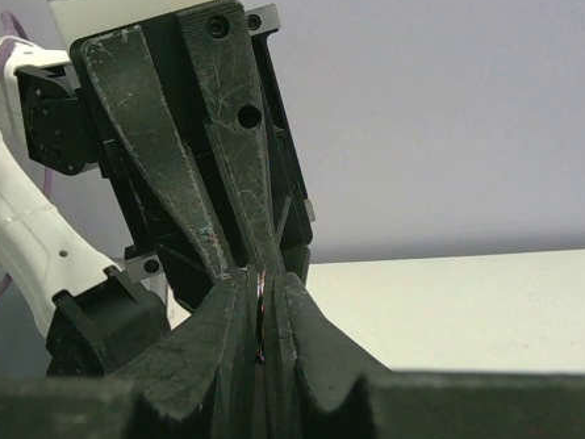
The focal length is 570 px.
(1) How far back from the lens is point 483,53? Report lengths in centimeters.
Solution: about 70.0 cm
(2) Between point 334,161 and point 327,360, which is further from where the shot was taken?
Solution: point 334,161
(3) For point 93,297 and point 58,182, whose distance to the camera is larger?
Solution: point 58,182
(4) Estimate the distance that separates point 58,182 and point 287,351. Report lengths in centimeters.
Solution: about 68.5 cm
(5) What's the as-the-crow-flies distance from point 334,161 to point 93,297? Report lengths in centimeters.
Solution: about 38.9 cm
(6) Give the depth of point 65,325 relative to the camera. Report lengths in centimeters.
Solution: about 41.0 cm
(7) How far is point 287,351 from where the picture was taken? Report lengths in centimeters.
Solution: about 9.5 cm
